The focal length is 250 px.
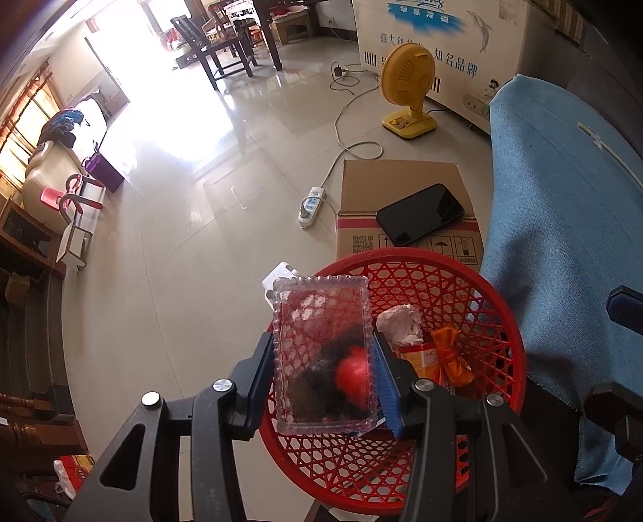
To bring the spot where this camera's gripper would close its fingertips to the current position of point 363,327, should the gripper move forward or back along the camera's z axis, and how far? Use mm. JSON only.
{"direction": "back", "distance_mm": 25}

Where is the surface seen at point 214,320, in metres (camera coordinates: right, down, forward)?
(-0.385, 0.163, 0.827)

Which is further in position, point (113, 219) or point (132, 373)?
point (113, 219)

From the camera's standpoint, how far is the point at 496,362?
19.1 centimetres

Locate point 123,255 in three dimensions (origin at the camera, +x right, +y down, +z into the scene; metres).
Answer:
(-1.112, -0.114, 1.055)

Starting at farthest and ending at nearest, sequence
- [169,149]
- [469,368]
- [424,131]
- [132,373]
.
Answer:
[169,149]
[424,131]
[132,373]
[469,368]

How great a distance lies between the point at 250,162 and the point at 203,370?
970 millimetres

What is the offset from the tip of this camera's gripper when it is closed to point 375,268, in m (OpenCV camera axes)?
(0.051, -0.041, 0.093)

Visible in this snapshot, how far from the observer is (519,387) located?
0.145 m

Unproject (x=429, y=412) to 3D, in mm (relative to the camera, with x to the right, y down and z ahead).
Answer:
(33, 42, 62)

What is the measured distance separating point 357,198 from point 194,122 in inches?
70.75

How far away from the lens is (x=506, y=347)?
0.565ft

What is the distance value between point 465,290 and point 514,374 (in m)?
0.094

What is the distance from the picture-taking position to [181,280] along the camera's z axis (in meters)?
0.916

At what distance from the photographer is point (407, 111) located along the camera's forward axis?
3.118 ft

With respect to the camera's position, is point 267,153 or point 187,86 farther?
point 187,86

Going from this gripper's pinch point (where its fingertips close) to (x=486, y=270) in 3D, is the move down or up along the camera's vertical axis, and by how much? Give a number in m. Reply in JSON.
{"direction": "up", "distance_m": 0.040}

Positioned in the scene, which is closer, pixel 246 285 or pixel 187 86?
pixel 246 285

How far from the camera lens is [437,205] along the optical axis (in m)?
0.355

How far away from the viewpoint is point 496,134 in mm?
209

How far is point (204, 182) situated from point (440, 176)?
1.139m

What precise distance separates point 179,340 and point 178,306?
14.1cm

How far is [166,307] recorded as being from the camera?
2.888 ft

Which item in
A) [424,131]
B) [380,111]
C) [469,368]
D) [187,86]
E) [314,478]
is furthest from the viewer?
[187,86]

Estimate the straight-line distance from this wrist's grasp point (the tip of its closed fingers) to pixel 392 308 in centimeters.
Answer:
16.7

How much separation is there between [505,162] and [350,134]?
3.310 ft

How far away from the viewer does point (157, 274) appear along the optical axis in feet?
3.123
